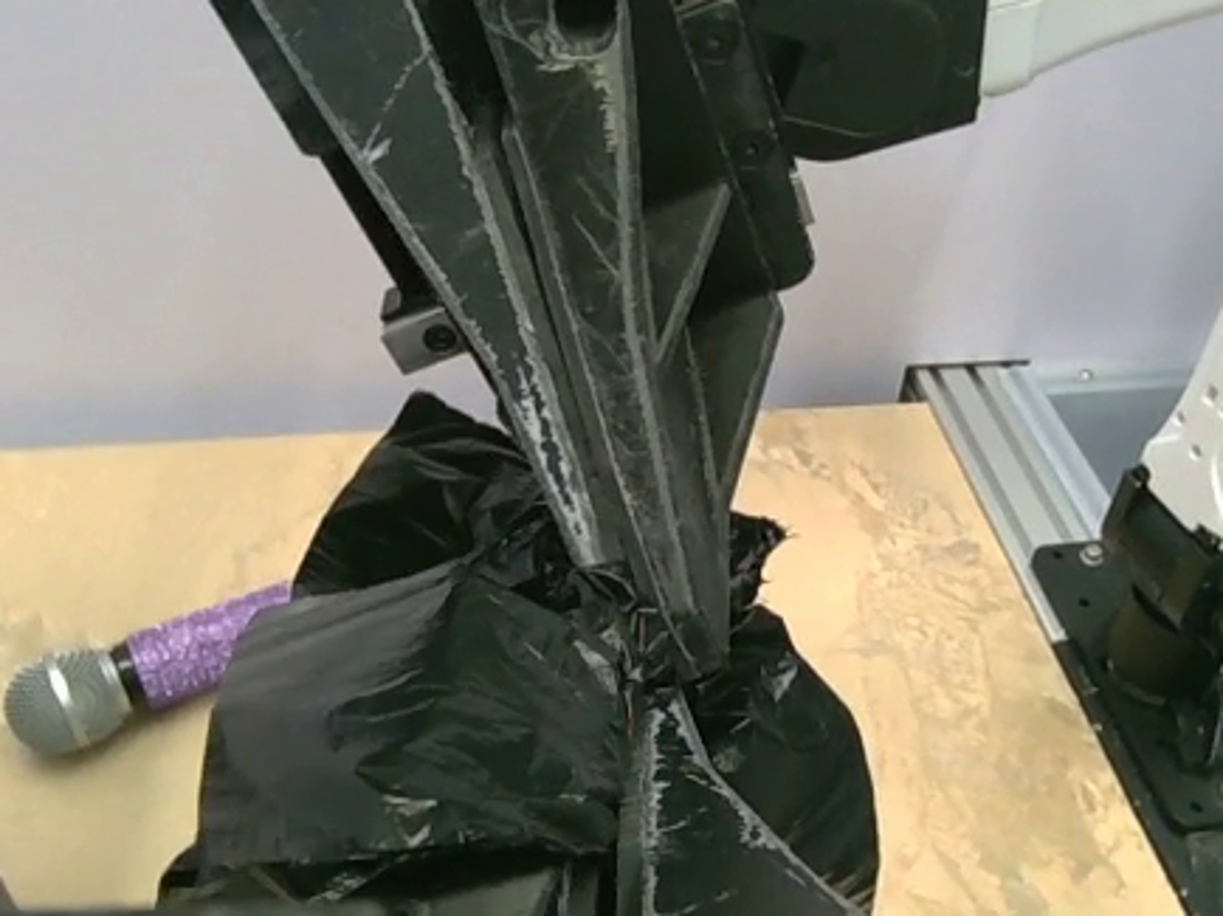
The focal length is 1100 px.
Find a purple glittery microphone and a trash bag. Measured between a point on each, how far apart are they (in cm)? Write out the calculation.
Purple glittery microphone: pixel (71, 700), depth: about 52.9 cm
Trash bag: pixel (424, 708), depth: about 10.6 cm
Gap across the image: about 28.3 cm
Depth gap = 52.9 - 10.6 = 42.3 cm
Total distance = sqrt(gap across the image^2 + depth gap^2) = sqrt(28.3^2 + 42.3^2) = 50.9 cm
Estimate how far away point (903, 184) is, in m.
0.73
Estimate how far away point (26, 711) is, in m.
0.53
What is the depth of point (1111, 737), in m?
0.60
